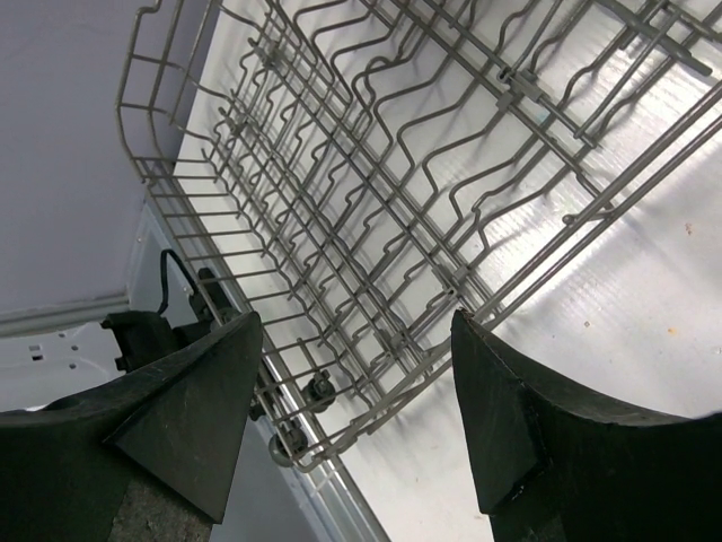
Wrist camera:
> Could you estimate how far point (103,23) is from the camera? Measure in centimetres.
48.0 centimetres
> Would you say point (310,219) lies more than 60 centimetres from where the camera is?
no
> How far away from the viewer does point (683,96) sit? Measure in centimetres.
22.3 centimetres
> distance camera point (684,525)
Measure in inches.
1.7 inches
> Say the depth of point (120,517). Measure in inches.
2.8 inches
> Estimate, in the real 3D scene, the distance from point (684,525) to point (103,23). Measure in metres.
0.617 metres
